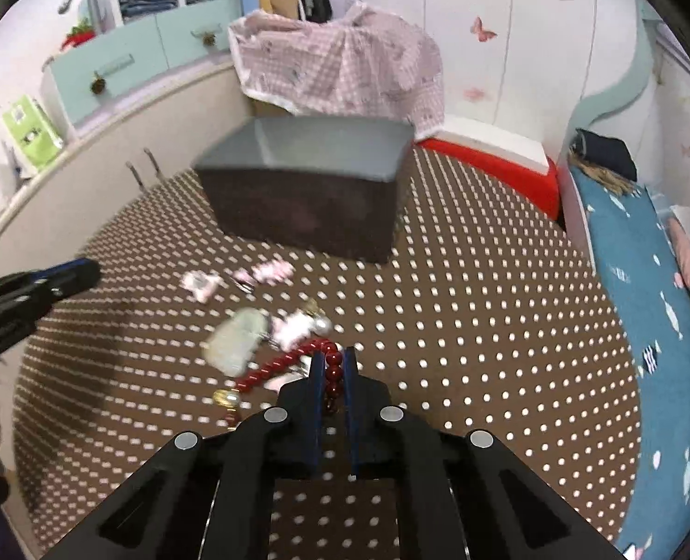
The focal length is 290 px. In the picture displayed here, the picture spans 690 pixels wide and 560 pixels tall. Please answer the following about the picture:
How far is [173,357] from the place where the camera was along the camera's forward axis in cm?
15.7

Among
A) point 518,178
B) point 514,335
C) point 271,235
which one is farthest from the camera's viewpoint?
point 518,178

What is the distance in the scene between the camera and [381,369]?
150 millimetres

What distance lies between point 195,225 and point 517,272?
0.274 metres

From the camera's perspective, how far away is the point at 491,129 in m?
1.121

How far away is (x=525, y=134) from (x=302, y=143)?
1474mm

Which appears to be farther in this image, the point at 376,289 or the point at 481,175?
the point at 481,175

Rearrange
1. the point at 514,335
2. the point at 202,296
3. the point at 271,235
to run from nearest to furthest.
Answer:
the point at 514,335
the point at 202,296
the point at 271,235

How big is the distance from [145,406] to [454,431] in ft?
0.596

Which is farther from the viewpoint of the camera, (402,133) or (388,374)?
(402,133)

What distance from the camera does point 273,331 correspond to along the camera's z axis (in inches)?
6.36

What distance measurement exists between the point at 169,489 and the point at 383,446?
0.054 meters

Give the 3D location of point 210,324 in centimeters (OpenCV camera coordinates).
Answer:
(-8.7, 2.8, 17.2)

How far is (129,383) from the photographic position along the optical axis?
144mm

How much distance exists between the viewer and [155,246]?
0.739 feet

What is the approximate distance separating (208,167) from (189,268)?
3.24 inches

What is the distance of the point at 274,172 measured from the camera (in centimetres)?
15.9

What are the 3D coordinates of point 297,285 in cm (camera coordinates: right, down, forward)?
(-3.1, 0.4, 18.7)

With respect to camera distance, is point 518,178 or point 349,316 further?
point 518,178

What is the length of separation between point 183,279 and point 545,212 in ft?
4.398

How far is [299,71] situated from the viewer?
0.696m

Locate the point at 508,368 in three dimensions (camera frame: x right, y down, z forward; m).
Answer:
(0.096, 0.050, 0.143)

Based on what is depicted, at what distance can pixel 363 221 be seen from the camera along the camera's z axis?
6.68 inches
